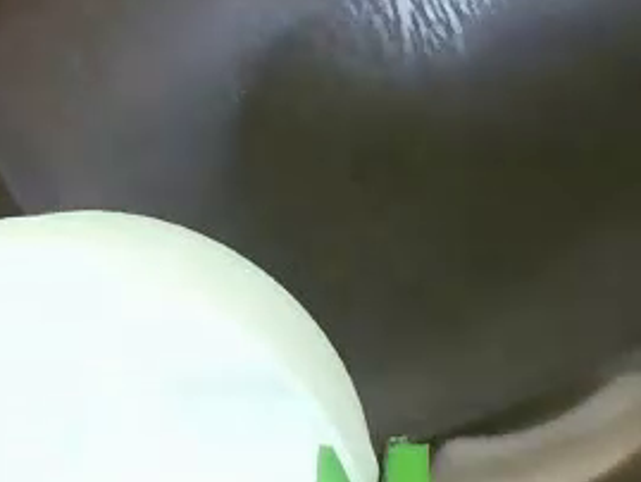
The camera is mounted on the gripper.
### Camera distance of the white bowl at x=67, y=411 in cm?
16.5cm

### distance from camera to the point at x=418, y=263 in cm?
26.5cm

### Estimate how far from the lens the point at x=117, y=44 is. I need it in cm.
26.2cm

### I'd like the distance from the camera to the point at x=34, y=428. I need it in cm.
16.7cm

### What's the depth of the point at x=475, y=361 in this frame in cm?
27.3cm

